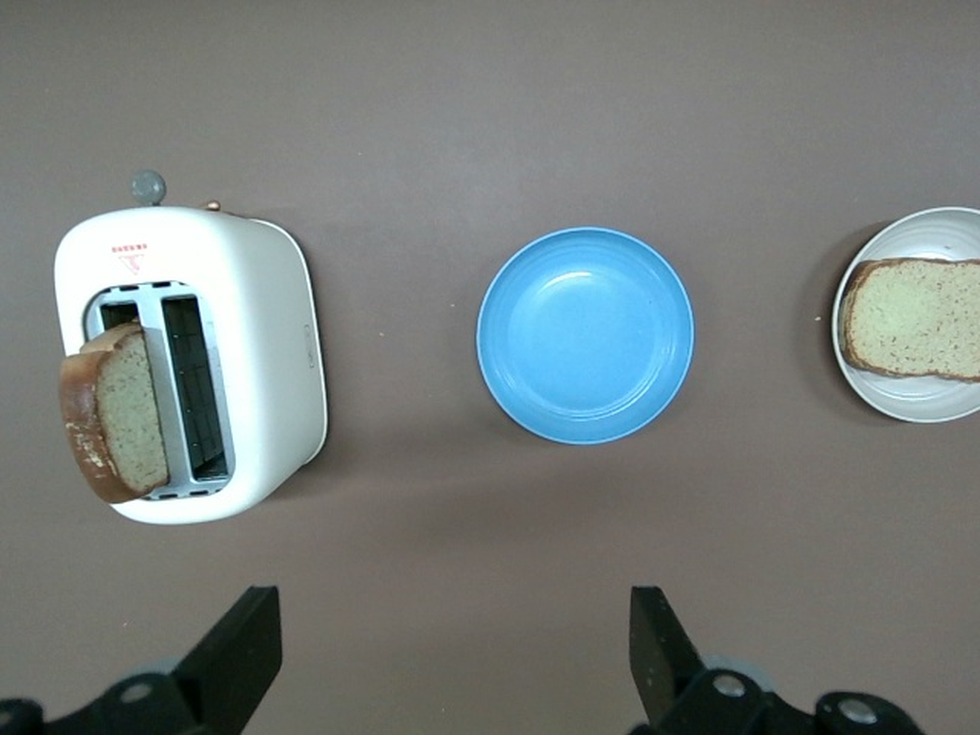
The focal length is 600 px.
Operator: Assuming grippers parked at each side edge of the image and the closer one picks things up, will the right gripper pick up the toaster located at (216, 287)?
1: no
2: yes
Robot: 1
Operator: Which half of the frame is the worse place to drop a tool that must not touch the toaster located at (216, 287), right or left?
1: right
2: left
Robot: 2
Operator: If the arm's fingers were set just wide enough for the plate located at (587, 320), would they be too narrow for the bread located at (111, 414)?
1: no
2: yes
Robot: 1
